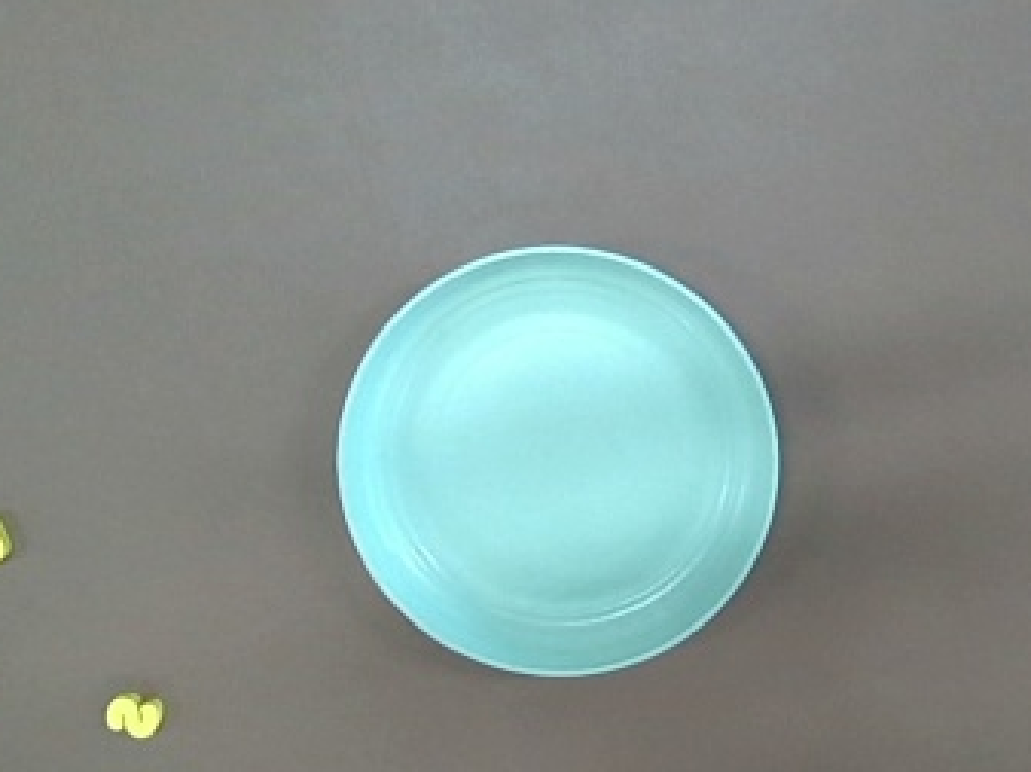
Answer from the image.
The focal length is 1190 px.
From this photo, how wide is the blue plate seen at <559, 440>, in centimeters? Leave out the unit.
19.7

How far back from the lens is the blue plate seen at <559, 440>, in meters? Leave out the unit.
0.551

